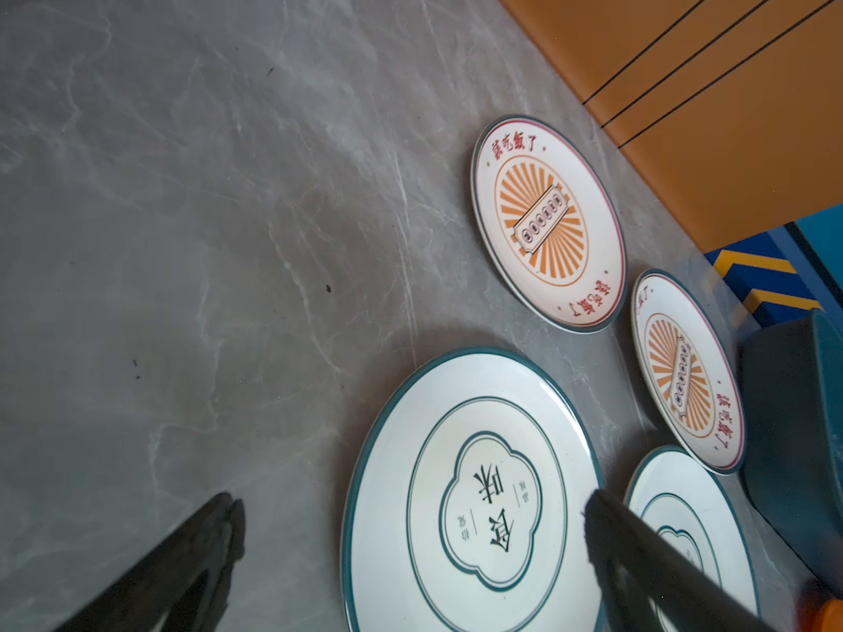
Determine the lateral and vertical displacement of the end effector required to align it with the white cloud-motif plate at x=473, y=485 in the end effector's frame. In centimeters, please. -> Move 3.7 cm right and 8.9 cm down.
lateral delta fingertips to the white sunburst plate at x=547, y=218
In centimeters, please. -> It's 12.1 cm right.
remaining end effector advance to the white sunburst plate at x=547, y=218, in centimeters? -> Around 24.7 cm forward.
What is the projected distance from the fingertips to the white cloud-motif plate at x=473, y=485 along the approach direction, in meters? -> 0.079 m from the fingertips.
